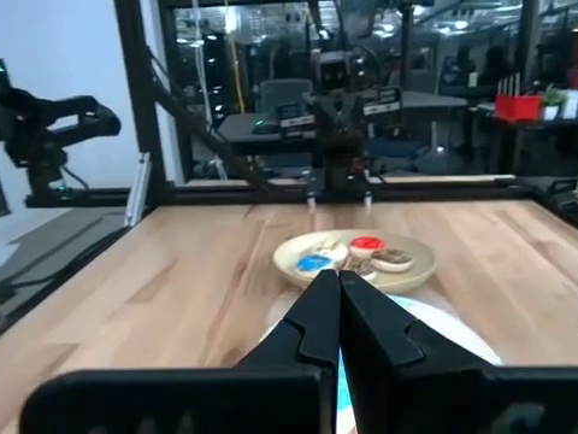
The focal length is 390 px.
### How far apart are pixel (549,83) and pixel (199,22) in real space, point to point, in meters? Answer in a sentence.
I'd say 2.48 meters.

### Please tell me the depth of pixel (538,60) as seen from the camera. Report lengths in meters. Answer in a sentence.
I'd say 2.97 meters.

### checking depth order, pixel (199,22) or pixel (389,246) nearer the camera? Answer in a sentence.
Pixel (389,246) is closest.

### Distance of pixel (389,246) relative to pixel (508,130), in meters? Answer in a sentence.
The distance is about 2.57 meters.

### Camera distance of pixel (573,163), in meters? Tell me briefly.
2.60 meters, roughly.

### Need depth of pixel (508,130) from the camera. Report lengths in meters. Answer in a sentence.
The depth is 2.61 meters.

### Okay, pixel (547,69) versus pixel (549,83): which one's closer to the camera? Answer in a sentence.
I'd say pixel (549,83).

